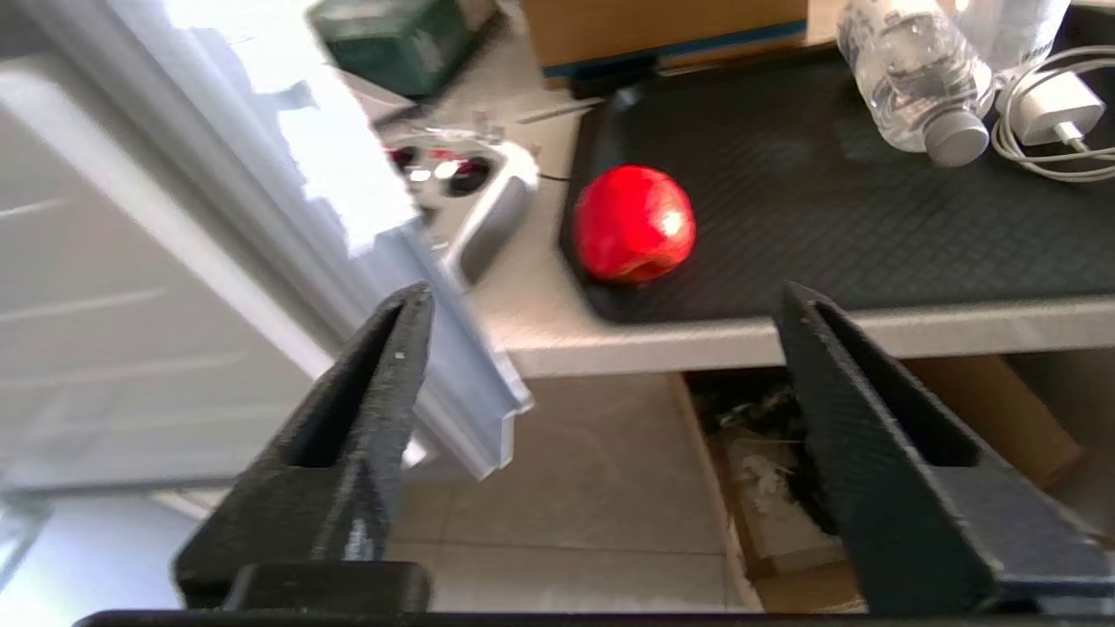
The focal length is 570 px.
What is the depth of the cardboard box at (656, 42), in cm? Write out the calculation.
Actual span ~ 25.8 cm
Edge pixels: (532, 42), (799, 42)
Span in the image = 799 - 532 = 267 px
Depth = focal length * actual span / span in the image = 570 * 25.8 / 267 = 55.1 cm
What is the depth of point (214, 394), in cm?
35.5
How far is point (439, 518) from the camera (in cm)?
129.4
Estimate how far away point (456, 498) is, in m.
1.31
